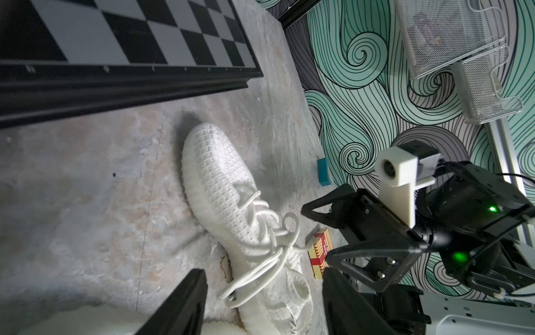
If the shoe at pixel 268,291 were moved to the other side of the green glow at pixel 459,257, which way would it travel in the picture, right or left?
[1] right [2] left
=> 1
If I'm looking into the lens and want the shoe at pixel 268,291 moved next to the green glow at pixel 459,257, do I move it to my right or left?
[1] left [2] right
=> 1
